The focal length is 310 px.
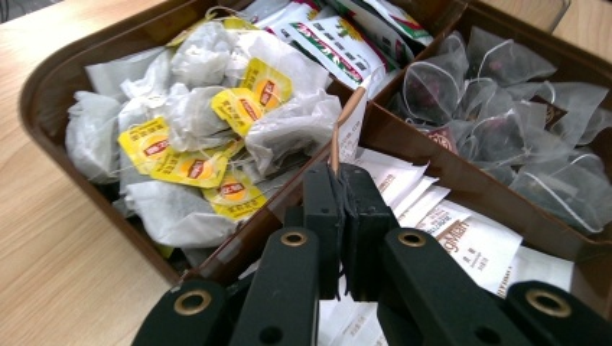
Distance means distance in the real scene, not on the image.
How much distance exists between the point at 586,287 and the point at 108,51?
0.257 metres

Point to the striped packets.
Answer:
(339, 39)

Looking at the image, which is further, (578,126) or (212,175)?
(578,126)

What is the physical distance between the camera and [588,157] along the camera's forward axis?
0.171m

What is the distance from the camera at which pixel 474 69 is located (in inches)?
8.35

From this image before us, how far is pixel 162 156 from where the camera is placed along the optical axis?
0.509 feet

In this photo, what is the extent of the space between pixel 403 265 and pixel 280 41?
0.488ft

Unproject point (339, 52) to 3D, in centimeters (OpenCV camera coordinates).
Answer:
(2.0, -7.3, 18.9)

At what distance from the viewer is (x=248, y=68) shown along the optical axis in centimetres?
17.7

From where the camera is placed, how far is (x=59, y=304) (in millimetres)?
149

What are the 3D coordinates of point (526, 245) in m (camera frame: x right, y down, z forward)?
(0.112, 0.037, 0.159)

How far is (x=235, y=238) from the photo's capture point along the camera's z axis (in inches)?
4.86

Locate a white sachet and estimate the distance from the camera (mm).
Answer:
[474, 241], 148 mm

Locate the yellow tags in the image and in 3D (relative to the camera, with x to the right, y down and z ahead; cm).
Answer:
(241, 108), at (-3.3, -3.3, 16.2)

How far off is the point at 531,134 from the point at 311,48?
13.3 centimetres

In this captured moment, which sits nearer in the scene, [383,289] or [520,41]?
[383,289]

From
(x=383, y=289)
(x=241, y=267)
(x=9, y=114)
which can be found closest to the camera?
(x=383, y=289)

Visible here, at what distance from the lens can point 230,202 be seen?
149 millimetres

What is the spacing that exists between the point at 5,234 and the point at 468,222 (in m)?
0.239

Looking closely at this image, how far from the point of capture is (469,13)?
21.9 centimetres
